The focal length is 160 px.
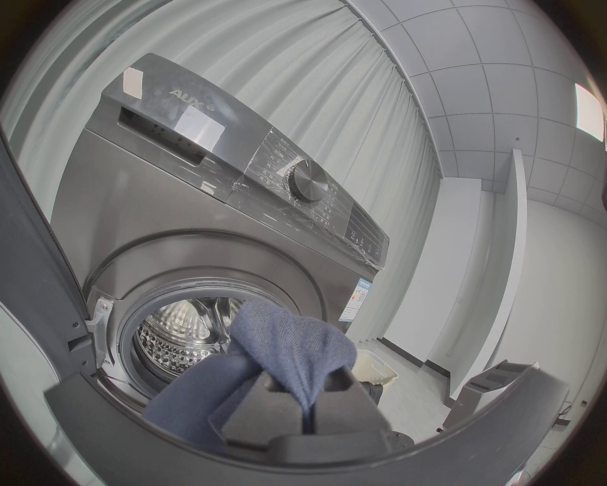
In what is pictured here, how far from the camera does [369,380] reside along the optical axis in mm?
713

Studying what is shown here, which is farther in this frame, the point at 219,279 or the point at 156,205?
the point at 219,279

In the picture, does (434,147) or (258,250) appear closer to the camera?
(258,250)

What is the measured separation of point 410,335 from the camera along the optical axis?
1.764m

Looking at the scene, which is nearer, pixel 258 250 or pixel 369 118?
pixel 258 250

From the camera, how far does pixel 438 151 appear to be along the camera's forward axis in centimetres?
187.9

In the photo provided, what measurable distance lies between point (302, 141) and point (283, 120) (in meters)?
0.149

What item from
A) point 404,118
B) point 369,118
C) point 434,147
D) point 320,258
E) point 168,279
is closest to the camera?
point 168,279

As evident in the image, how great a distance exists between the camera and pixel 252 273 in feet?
0.743

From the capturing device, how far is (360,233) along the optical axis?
1.027 feet

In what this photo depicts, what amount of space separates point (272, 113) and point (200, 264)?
2.815 ft

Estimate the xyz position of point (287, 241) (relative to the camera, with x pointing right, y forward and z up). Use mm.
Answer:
(-23, 232, 2)

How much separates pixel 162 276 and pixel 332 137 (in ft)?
3.461

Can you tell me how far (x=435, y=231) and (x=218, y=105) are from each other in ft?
9.113

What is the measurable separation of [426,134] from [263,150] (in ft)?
8.833

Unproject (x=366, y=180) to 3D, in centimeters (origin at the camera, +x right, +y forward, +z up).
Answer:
(45.6, 109.8, 44.7)

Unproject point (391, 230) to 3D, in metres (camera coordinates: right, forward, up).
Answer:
(0.816, 1.414, 0.114)

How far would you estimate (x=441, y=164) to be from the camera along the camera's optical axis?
204.2 cm

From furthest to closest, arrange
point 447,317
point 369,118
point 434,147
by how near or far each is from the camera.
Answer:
point 434,147 > point 447,317 > point 369,118

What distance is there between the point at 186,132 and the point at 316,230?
211mm

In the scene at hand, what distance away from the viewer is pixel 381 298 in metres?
1.632

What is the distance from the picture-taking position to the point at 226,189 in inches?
6.76

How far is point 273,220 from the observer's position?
0.212m
